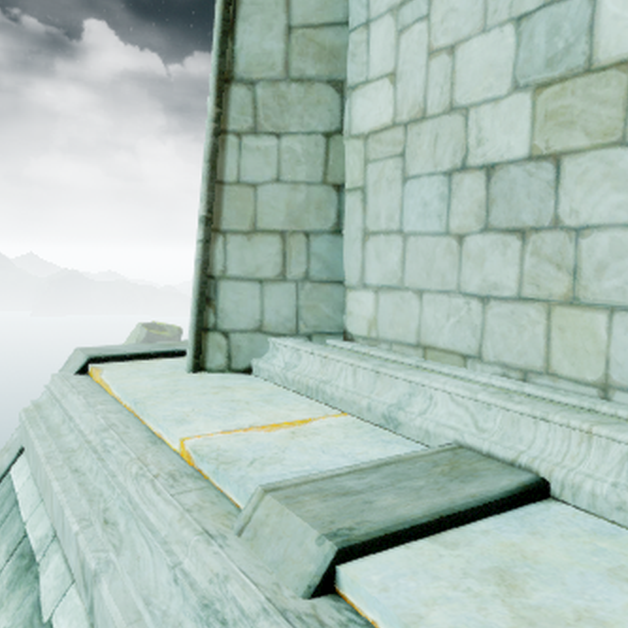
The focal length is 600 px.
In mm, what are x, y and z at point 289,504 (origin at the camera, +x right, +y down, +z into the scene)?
(-80, 677, 2113)

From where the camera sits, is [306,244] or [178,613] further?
[306,244]

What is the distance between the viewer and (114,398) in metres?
4.35

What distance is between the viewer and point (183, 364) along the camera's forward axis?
5.22 m

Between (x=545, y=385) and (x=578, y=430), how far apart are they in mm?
656

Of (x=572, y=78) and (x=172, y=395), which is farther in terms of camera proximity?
(x=172, y=395)

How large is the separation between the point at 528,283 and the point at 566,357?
427 millimetres

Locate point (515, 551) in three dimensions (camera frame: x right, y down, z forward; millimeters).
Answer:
(656, 772, 1860)

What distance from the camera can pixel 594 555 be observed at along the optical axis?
1.82 m

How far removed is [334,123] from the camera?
4444 millimetres

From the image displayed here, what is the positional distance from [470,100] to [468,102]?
0.02 meters

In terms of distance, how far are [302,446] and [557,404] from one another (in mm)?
1244

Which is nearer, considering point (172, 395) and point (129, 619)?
point (129, 619)

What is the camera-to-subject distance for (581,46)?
2696 mm

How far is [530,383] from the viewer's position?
2.99 m

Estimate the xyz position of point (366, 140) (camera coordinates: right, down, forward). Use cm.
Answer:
(38, -118, 422)

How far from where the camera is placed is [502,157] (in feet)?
10.3

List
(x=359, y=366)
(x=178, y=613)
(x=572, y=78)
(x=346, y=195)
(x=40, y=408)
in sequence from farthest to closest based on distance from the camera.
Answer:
1. (x=40, y=408)
2. (x=346, y=195)
3. (x=359, y=366)
4. (x=572, y=78)
5. (x=178, y=613)

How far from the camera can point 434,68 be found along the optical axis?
358 centimetres

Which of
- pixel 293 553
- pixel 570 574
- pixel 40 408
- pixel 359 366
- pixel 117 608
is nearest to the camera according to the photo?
pixel 570 574

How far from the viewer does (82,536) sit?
2841 mm

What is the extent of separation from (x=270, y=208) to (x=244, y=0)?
1472mm

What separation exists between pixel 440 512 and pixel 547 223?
5.19ft
